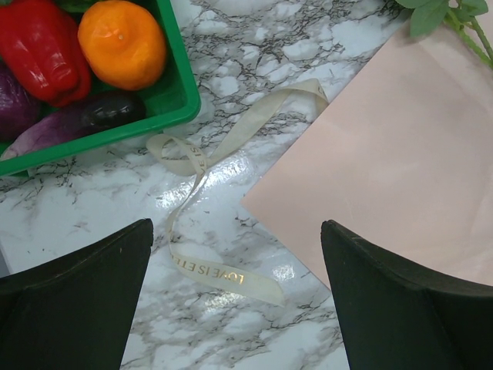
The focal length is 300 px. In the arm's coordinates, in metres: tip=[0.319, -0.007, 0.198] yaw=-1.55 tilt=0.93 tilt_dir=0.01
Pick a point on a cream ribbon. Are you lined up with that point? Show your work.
Cream ribbon: pixel (212, 274)
Going straight down, the gripper lands at: (240, 215)
Gap right in the picture ≈ -0.030 m
Gap up in the picture ≈ -0.061 m
Picture right, in the arm's axes = (cos(yaw), sin(yaw)) = (cos(-1.55), sin(-1.55)) = (0.021, -1.000)
Picture up, in the arm's axes = (-sin(yaw), cos(yaw)) = (1.000, 0.021)
Move = gap right × picture right + gap up × picture up = -0.030 × (0.021, -1.000) + (-0.061) × (1.000, 0.021) = (-0.062, 0.029) m
Goal = tip + move = (0.319, -0.007) + (-0.062, 0.029) = (0.257, 0.022) m
Length of the move = √((-0.062)² + 0.029²) = 0.068 m
Lined up (within 0.02 m)? 0.068 ≥ 0.02, so no
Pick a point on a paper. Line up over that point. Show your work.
Paper: pixel (393, 163)
Going straight down, the gripper lands at: (240, 215)
Gap right in the picture ≈ 0.170 m
Gap up in the picture ≈ 0.056 m
Picture right, in the arm's axes = (cos(yaw), sin(yaw)) = (cos(-1.55), sin(-1.55)) = (0.021, -1.000)
Picture up, in the arm's axes = (-sin(yaw), cos(yaw)) = (1.000, 0.021)
Move = gap right × picture right + gap up × picture up = 0.170 × (0.021, -1.000) + 0.056 × (1.000, 0.021) = (0.060, -0.169) m
Goal = tip + move = (0.319, -0.007) + (0.060, -0.169) = (0.379, -0.176) m
Length of the move = √(0.060² + (-0.169)²) = 0.179 m
Lined up to begin with (within 0.02 m)? 0.179 ≥ 0.02, so no
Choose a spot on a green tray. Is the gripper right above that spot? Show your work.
Green tray: pixel (172, 100)
Going straight down, the gripper lands at: (240, 215)
Gap right in the picture ≈ -0.073 m
Gap up in the picture ≈ 0.125 m
Picture right, in the arm's axes = (cos(yaw), sin(yaw)) = (cos(-1.55), sin(-1.55)) = (0.021, -1.000)
Picture up, in the arm's axes = (-sin(yaw), cos(yaw)) = (1.000, 0.021)
Move = gap right × picture right + gap up × picture up = -0.073 × (0.021, -1.000) + 0.125 × (1.000, 0.021) = (0.123, 0.076) m
Goal = tip + move = (0.319, -0.007) + (0.123, 0.076) = (0.442, 0.069) m
Length of the move = √(0.123² + 0.076²) = 0.145 m
Lined up (within 0.02 m)? 0.145 ≥ 0.02, so no
